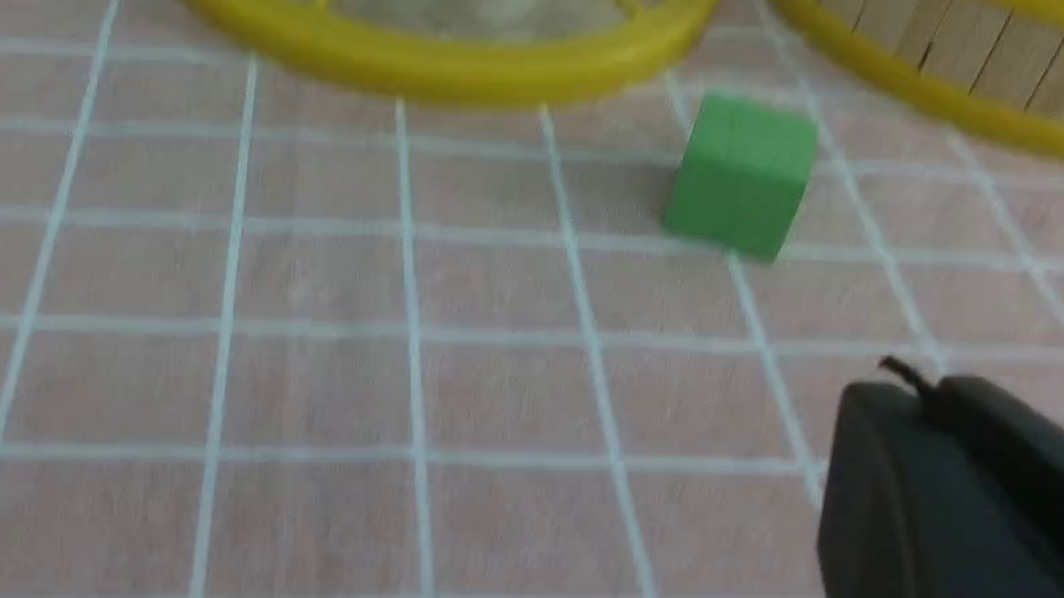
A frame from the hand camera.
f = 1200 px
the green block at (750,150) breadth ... 35mm
